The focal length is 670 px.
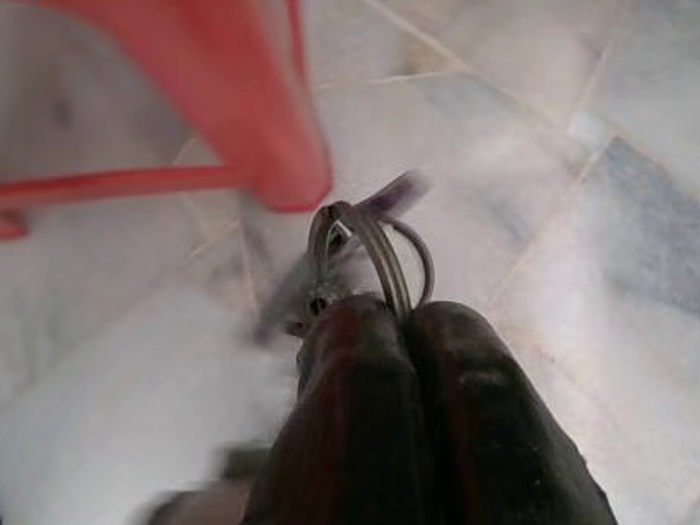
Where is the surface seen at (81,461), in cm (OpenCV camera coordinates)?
(-25.0, 18.5, 60.7)

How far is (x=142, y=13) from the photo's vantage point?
0.830 feet

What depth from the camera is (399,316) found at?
9.3 centimetres

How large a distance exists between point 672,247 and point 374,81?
328mm

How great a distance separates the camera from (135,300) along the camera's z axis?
61.8 cm

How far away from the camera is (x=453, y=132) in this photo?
636 millimetres

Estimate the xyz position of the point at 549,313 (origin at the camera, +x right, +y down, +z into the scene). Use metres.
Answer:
(0.189, 0.048, 0.626)

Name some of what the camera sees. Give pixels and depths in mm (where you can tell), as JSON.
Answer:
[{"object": "marble floor", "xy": [684, 280], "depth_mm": 631}, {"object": "red plastic stool", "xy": [275, 84], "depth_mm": 382}, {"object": "metal key ring", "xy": [374, 249]}]

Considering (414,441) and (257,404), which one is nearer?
(414,441)

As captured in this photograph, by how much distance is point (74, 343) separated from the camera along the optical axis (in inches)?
24.18

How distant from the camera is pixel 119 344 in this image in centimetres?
61.5

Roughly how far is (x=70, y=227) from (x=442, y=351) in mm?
612

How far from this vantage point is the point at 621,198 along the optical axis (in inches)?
25.01

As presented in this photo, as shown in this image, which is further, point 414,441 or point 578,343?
point 578,343

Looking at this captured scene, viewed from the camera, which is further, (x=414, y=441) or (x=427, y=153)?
(x=427, y=153)

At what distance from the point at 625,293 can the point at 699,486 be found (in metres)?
0.20

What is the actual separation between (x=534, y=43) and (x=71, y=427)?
57.1 centimetres

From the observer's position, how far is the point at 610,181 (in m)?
0.64
